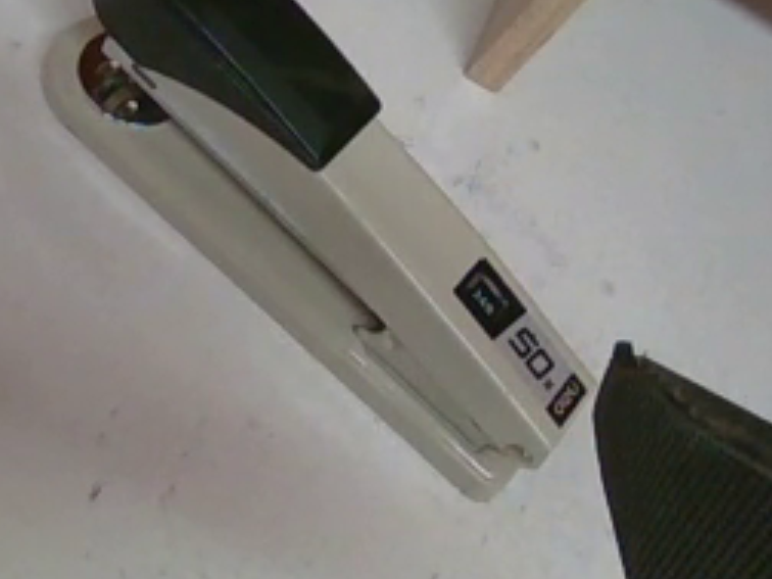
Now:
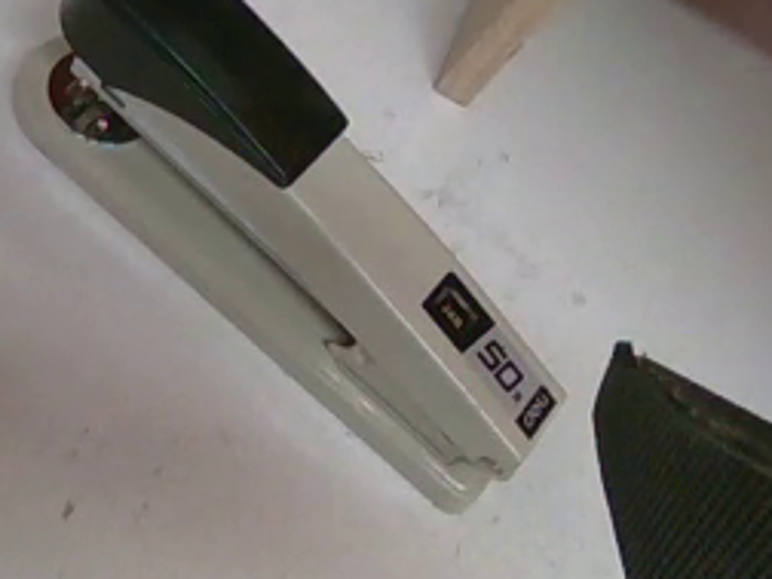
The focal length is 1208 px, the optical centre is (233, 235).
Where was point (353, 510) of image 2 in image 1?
[380, 496]
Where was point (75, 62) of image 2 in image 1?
[106, 42]
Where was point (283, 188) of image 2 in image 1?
[315, 171]
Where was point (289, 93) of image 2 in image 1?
[323, 76]
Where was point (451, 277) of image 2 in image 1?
[483, 263]
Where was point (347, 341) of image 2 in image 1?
[377, 326]
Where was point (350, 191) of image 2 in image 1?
[382, 175]
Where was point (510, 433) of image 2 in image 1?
[540, 421]
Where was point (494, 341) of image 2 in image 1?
[525, 328]
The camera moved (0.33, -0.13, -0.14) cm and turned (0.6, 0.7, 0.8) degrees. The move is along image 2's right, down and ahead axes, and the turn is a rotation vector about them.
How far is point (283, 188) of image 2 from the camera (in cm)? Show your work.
In image 1: (315, 171)
Lens distortion: small
With the camera's turn undone = (315, 171) rotated by (-0.6, -0.7, -0.8) degrees = (299, 183)
Disparity in x = 299 - 283 = 16 px
Pixels from centre = 299 - 233 = 66 px
Depth = (focal length × move right - pixels from centre × move ahead) / disparity = (1208 × 0.33 - 66 × (-0.14)) / 16 = (398.64 - (-9.24)) / 16 = 407.88 / 16 = 25.5 cm
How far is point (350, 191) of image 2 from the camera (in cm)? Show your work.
In image 1: (382, 175)
Lens distortion: small
With the camera's turn undone = (382, 175) rotated by (-0.6, -0.7, -0.8) degrees = (366, 186)
Disparity in x = 366 - 350 = 16 px
Pixels from centre = 366 - 233 = 133 px
Depth = (focal length × move right - pixels from centre × move ahead) / disparity = (1208 × 0.33 - 133 × (-0.14)) / 16 = (398.64 - (-18.62)) / 16 = 417.26 / 16 = 26.1 cm
